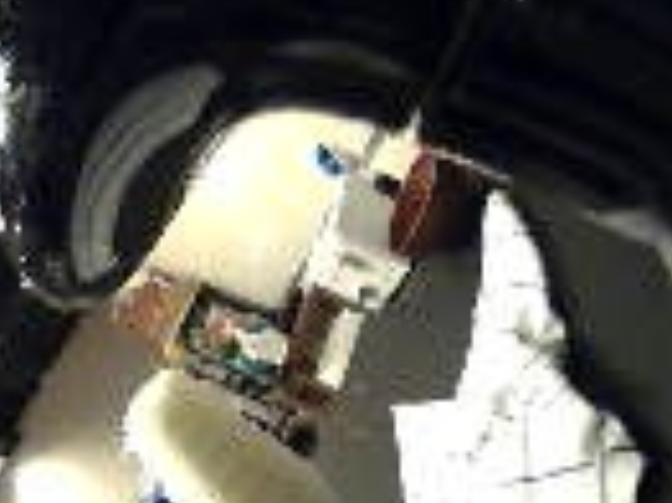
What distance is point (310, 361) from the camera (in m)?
1.606

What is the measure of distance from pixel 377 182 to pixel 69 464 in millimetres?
5883

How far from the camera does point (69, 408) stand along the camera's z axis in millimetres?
4697

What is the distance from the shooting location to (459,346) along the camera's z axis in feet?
1.715

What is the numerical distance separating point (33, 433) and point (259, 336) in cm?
526.2

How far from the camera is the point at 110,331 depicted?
5419 mm

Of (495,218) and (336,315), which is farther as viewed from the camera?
(336,315)

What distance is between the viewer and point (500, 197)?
49.2 centimetres

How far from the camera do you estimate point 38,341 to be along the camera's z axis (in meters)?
4.511

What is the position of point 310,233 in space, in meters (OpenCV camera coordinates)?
(-0.090, -0.063, 1.443)

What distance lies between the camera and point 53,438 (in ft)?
14.491

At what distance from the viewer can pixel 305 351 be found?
161.8cm

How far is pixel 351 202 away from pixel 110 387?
18.353 ft

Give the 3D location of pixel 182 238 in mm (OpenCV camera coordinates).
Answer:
(-755, -45, 1866)

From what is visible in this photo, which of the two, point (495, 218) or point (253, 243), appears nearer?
point (495, 218)

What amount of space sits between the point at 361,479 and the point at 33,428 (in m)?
6.110

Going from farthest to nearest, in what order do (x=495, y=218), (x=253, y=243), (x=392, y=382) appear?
(x=253, y=243), (x=392, y=382), (x=495, y=218)

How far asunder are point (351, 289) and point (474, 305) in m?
0.387

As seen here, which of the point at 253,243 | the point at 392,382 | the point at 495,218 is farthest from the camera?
the point at 253,243

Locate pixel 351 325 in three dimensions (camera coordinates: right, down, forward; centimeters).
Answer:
(6.1, 27.0, 149.2)

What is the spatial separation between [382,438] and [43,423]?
6.052m

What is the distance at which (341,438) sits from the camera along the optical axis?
0.774m
